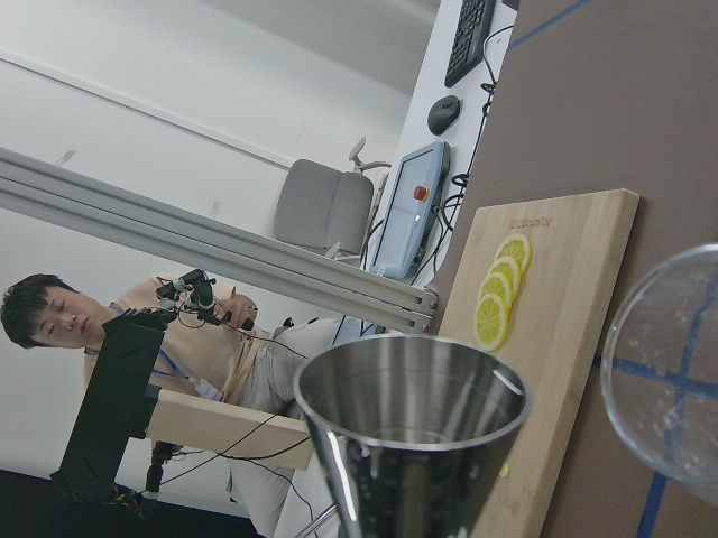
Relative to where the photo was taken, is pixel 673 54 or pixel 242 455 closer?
pixel 673 54

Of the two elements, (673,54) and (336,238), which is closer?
(673,54)

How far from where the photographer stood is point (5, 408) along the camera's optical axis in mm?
2217

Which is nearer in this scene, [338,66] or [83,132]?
[83,132]

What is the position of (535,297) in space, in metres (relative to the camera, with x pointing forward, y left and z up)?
(0.494, -0.167, -0.024)

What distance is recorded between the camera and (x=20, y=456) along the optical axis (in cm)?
223.3

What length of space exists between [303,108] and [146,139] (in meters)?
0.771

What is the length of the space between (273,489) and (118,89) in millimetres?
1903

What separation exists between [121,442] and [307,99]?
196.1cm

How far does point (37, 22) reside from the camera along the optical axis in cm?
226.2

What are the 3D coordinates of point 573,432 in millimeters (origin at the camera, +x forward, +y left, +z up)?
(422, -173, -130)

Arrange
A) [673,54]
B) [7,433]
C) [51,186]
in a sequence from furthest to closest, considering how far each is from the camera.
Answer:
[7,433], [51,186], [673,54]

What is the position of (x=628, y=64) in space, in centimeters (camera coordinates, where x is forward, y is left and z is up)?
(49.7, -25.7, 19.8)

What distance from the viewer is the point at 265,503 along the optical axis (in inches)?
57.60

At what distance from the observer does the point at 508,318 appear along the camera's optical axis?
0.515 metres

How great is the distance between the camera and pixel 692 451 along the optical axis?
0.134 meters

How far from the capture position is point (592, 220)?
453 mm

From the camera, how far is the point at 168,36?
243.4cm

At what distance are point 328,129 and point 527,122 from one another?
215.8cm

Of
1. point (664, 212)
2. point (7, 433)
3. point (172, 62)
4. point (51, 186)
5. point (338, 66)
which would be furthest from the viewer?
point (338, 66)

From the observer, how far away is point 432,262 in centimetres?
100.6

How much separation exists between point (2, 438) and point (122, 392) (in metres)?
1.503

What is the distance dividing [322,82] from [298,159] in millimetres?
457
